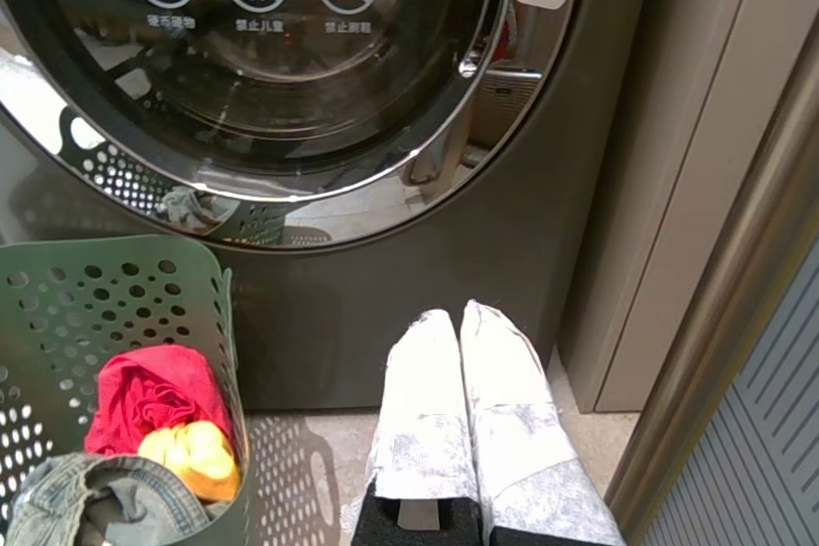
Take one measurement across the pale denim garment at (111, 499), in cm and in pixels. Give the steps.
Actual span: about 17.6 cm
Edge pixels: (11, 507), (191, 493)
Apparent span = sqrt((191 - 11)^2 + (507 - 493)^2) = 181 px
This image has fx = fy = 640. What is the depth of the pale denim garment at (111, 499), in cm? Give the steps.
Depth = focal length * actual span / apparent span = 640 * 17.6 / 181 = 62.2 cm
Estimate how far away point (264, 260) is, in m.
0.692
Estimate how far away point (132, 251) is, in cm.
66.8
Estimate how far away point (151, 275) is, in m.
0.689
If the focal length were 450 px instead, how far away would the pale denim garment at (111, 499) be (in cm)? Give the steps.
Depth = focal length * actual span / apparent span = 450 * 17.6 / 181 = 43.8 cm
